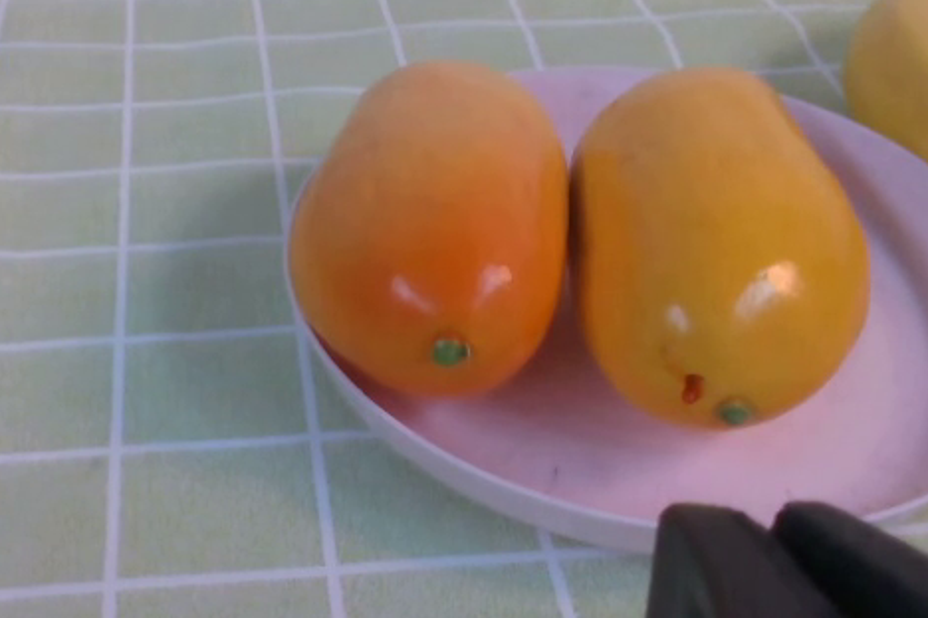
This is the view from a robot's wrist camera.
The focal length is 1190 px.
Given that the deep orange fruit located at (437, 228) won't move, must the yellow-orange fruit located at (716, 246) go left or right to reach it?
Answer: left
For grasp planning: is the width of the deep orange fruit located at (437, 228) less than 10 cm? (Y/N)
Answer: Y
